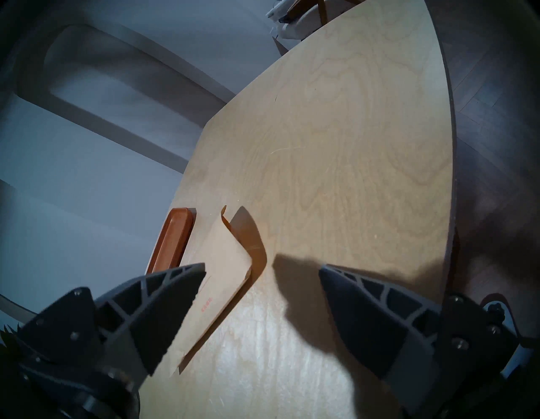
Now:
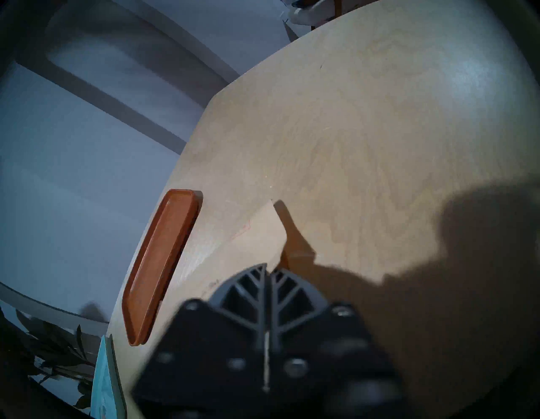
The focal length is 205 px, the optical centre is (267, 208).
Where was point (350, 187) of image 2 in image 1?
[280, 197]
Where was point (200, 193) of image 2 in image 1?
[194, 209]
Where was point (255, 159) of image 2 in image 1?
[230, 179]
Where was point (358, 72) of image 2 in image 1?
[296, 103]
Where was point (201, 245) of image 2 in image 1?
[193, 251]
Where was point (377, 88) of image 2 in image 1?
[304, 117]
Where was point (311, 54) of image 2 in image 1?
[271, 85]
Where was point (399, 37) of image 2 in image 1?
[327, 65]
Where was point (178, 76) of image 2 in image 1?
[178, 101]
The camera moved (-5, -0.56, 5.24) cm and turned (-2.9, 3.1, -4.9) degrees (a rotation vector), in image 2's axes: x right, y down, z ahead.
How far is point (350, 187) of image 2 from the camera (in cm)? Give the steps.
Match in image 1: (280, 197)
Lens distortion: small
With the camera's turn undone = (280, 197) rotated by (2.9, -3.1, 4.9) degrees = (270, 187)
Parallax in x = 270 - 350 = -80 px
Pixels from centre = 270 - 267 = 3 px
Depth = (focal length * move right - pixels from centre * move ahead) / parallax = (205 * (-5) - 3 * 5.24) / (-80) = (-1025 - 15.72) / (-80) = -1040.72 / (-80) = 13.0 cm
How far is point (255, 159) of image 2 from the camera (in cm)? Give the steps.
Match in image 1: (230, 179)
Lens distortion: small
With the camera's turn undone = (230, 179) rotated by (2.9, -3.1, 4.9) degrees = (221, 164)
Parallax in x = 221 - 255 = -34 px
Pixels from centre = 221 - 267 = -46 px
Depth = (focal length * move right - pixels from centre * move ahead) / parallax = (205 * (-5) - (-46) * 5.24) / (-34) = (-1025 - (-241.04)) / (-34) = -783.96 / (-34) = 23.1 cm
